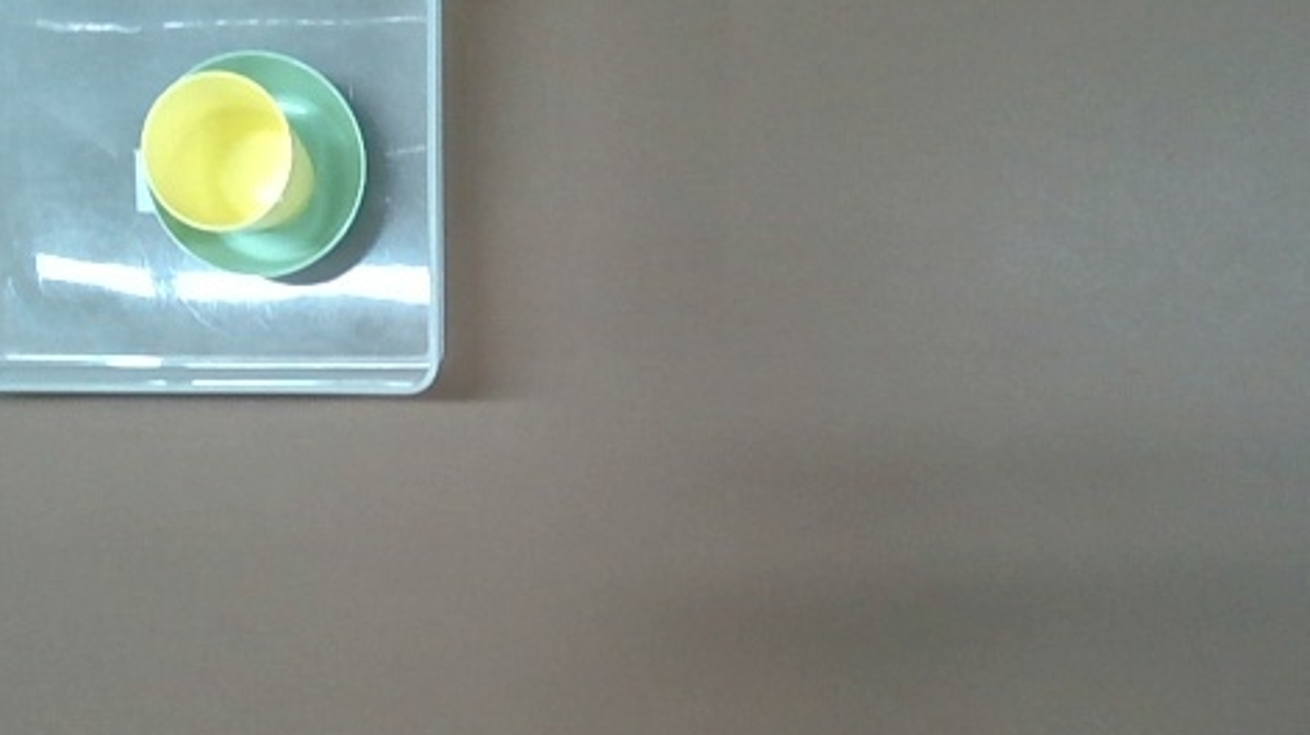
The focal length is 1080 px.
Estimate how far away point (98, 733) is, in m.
0.66
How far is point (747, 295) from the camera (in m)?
0.63
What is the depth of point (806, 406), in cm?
63.3
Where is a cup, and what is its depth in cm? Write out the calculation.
Location: (228, 165)
Edges: (157, 194), (287, 118)
Size in pixels = sqrt((287 - 157)^2 + (194 - 118)^2) = 151 px
Real size: about 8.0 cm
Distance from the camera = focal length * real size / size in pixels = 1080 * 8.0 / 151 = 57.2 cm
